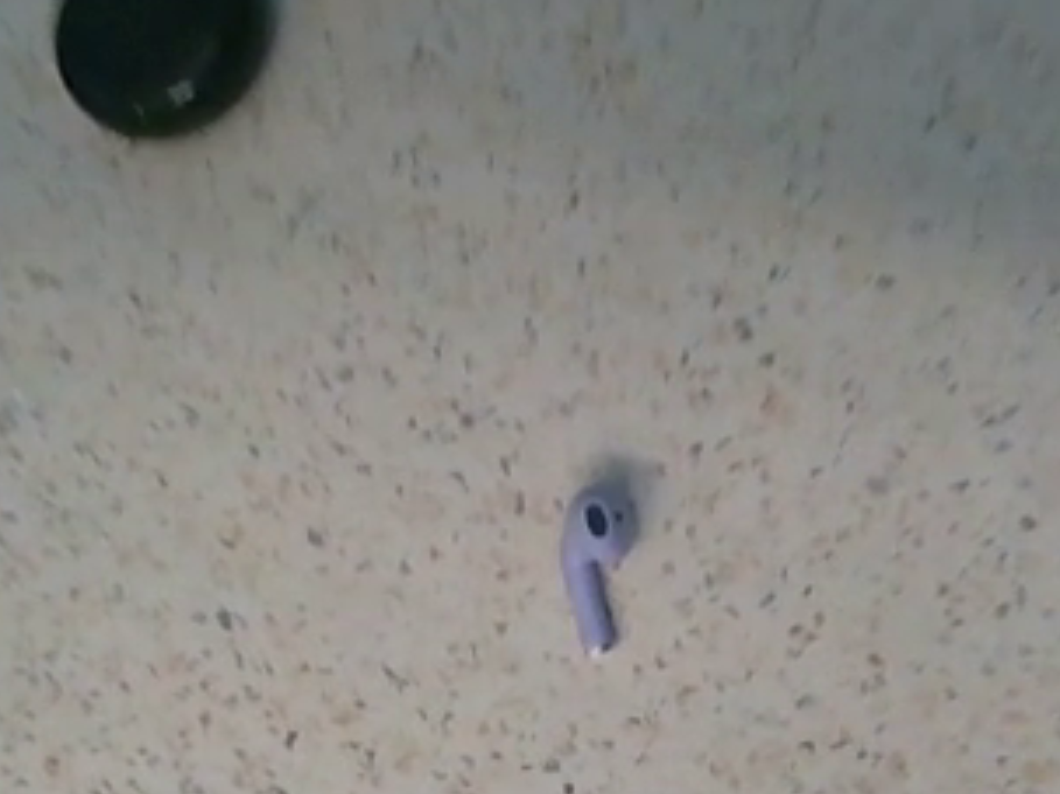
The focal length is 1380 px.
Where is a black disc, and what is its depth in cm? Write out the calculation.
Pixel: (162, 19)
Edge pixels: (57, 29), (267, 29)
Size in pixels = 267 - 57 = 210 px
Physical size ≈ 4.6 cm
Depth = focal length · physical size / size in pixels = 1380 · 4.6 / 210 = 30.2 cm
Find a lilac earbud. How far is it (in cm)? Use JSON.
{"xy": [596, 526], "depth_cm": 26.4}
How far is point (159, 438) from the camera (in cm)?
30.1
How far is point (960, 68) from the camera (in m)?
0.265
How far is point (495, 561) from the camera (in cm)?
27.8
